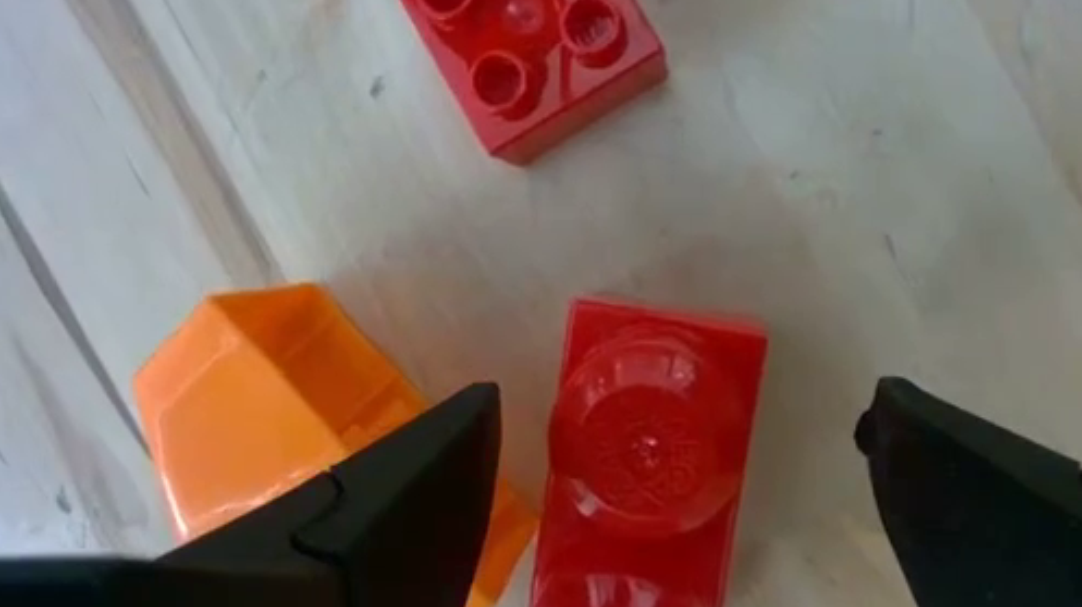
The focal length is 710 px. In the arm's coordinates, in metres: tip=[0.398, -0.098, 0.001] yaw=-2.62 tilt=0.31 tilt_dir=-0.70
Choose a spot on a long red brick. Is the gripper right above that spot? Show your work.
Long red brick: pixel (645, 475)
Spot straight below the gripper: (683, 408)
Gap right in the picture ~ -0.005 m
Gap up in the picture ~ -0.004 m
Picture right, in the arm's axes = (cos(yaw), sin(yaw)) = (cos(-2.62), sin(-2.62)) = (-0.867, -0.498)
Picture up, in the arm's axes = (-sin(yaw), cos(yaw)) = (0.498, -0.867)
Move = gap right * picture right + gap up * picture up = -0.005 * (-0.867, -0.498) + (-0.004) * (0.498, -0.867) = (0.002, 0.006) m
Target = tip + move = (0.398, -0.098) + (0.002, 0.006) = (0.400, -0.092) m
Distance to move = sqrt(0.002**2 + 0.006**2) = 0.006 m
Lined up (within 0.02 m)? 0.006 < 0.02, so yes
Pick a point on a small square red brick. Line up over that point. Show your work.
Small square red brick: pixel (530, 18)
Spot straight below the gripper: (683, 408)
Gap right in the picture ~ -0.023 m
Gap up in the picture ~ 0.059 m
Picture right, in the arm's axes = (cos(yaw), sin(yaw)) = (cos(-2.62), sin(-2.62)) = (-0.867, -0.498)
Picture up, in the arm's axes = (-sin(yaw), cos(yaw)) = (0.498, -0.867)
Move = gap right * picture right + gap up * picture up = -0.023 * (-0.867, -0.498) + 0.059 * (0.498, -0.867) = (0.049, -0.040) m
Target = tip + move = (0.398, -0.098) + (0.049, -0.040) = (0.447, -0.138) m
Distance to move = sqrt(0.049**2 + (-0.040)**2) = 0.063 m
Lined up to begin with (within 0.02 m)? 0.063 >= 0.02, so no
